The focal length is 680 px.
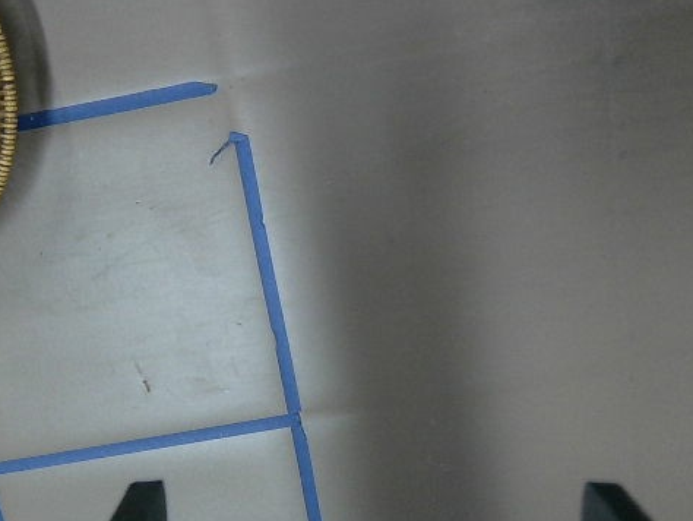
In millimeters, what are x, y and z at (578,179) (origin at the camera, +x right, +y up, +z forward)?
(153, 54, 462)

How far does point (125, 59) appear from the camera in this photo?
42.7 cm

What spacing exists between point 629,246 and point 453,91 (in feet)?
0.53

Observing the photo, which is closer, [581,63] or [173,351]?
[581,63]

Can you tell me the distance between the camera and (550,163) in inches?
18.03

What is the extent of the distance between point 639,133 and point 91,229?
36.8 cm

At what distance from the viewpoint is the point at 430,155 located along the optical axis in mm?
453

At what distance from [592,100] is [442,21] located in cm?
11.0

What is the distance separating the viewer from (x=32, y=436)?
0.49 meters

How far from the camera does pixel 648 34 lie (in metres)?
0.44

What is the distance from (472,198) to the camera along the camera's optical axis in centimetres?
46.2

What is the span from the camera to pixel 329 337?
48.4cm

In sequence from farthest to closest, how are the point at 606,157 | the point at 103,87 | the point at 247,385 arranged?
the point at 247,385, the point at 606,157, the point at 103,87

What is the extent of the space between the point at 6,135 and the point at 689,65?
42.7 centimetres

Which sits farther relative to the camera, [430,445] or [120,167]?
[430,445]

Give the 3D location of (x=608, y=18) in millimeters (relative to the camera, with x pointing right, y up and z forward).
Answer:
(162, 150, 435)

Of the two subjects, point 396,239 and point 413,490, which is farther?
point 413,490

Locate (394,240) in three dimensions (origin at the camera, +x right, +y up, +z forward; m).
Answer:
(0.032, 0.013, 0.468)

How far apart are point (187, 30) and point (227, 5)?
2.9 centimetres

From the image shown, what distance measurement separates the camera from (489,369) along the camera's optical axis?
49.6cm

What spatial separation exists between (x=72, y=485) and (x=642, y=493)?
17.11 inches

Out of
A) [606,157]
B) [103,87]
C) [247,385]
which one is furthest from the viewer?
[247,385]

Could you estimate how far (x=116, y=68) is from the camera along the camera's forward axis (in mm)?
428
